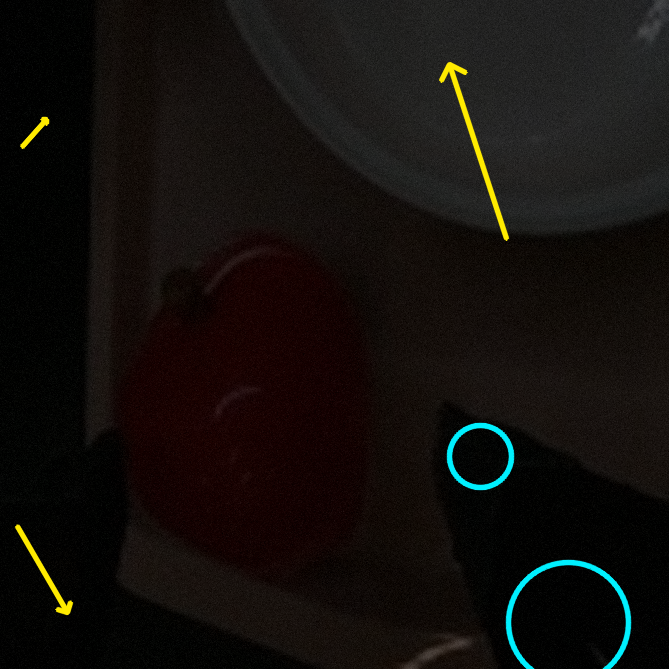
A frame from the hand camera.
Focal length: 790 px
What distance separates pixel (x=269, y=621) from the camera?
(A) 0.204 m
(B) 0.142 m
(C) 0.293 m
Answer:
(A) 0.204 m
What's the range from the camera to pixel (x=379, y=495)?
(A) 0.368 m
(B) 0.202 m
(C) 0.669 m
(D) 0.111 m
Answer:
(B) 0.202 m
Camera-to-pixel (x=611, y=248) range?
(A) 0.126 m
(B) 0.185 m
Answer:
(B) 0.185 m
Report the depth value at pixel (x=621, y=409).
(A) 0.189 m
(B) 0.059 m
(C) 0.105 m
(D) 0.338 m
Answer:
(A) 0.189 m
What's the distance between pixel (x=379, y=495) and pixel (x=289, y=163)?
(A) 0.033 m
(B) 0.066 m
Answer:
(B) 0.066 m
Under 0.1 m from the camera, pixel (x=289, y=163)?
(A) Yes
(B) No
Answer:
(B) No
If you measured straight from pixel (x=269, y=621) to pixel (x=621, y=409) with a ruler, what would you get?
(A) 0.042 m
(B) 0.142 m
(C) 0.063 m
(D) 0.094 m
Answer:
(D) 0.094 m
